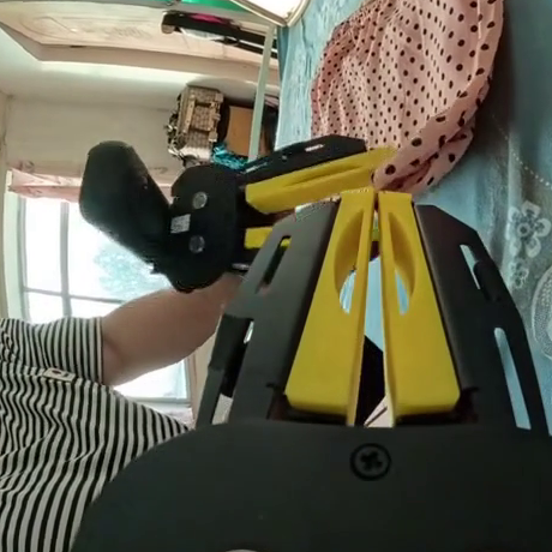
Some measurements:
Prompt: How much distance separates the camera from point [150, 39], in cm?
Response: 194.8 centimetres

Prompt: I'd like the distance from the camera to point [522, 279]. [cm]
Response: 20.8 centimetres

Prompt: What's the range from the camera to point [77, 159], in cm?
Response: 356.4 centimetres

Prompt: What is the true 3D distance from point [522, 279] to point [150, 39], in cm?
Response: 262.2 centimetres

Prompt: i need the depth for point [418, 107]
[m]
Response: 0.327 metres

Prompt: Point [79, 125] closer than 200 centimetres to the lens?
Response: no

